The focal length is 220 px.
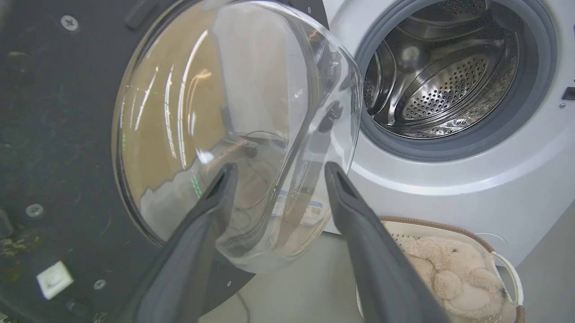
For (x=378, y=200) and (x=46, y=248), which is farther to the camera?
(x=378, y=200)

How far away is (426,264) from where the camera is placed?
1.571 feet

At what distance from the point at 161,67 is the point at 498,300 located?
2.115 feet

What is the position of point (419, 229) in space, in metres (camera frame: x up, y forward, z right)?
(-0.186, 0.542, 0.333)

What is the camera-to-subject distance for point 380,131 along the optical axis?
49.0cm

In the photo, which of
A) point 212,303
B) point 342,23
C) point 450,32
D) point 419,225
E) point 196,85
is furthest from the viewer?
point 450,32

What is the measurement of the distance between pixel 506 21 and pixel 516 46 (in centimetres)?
5.6

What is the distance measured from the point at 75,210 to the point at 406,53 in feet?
2.81

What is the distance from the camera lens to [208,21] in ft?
0.57

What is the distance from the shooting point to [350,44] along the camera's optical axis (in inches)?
16.39

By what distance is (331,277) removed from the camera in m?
0.59

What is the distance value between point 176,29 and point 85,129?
9.5 cm

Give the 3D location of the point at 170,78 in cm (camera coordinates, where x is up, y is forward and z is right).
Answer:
(5.9, 16.6, -8.8)

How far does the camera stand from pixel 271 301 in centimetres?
55.0

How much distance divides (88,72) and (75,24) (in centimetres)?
2.6

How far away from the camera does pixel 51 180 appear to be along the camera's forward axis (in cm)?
12.4

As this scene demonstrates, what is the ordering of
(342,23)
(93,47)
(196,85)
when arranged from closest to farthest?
(93,47) → (196,85) → (342,23)

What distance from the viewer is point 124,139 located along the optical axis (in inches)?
6.03

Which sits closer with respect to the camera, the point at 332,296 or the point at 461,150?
the point at 461,150

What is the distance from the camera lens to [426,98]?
0.75 m

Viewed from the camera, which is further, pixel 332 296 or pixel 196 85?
pixel 332 296

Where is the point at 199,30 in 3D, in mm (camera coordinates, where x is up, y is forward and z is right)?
(99, 172, -69)

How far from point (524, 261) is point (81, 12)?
3.201 feet
